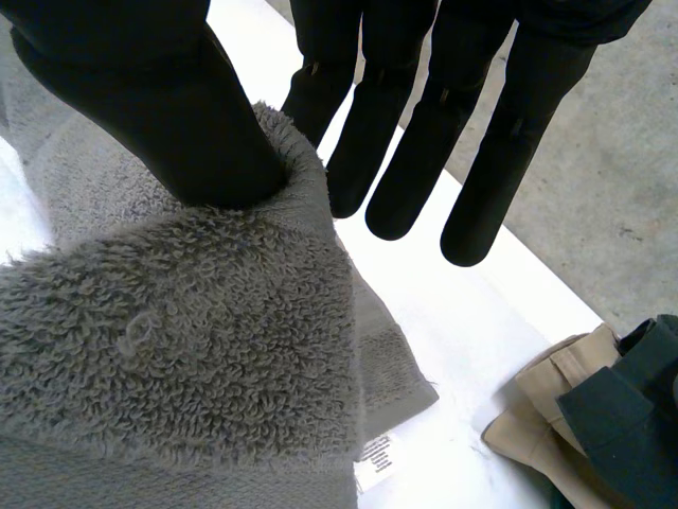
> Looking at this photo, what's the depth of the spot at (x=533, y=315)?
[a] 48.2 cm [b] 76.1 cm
a
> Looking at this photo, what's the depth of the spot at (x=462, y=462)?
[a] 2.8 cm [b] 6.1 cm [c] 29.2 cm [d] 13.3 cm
c
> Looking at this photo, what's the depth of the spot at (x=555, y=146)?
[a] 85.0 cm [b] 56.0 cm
b
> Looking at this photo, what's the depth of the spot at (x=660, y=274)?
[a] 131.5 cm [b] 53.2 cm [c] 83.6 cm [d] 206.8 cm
b
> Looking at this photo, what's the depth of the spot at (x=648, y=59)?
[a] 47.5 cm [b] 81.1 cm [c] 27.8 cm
a
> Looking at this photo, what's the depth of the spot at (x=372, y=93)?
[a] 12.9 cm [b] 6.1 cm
a
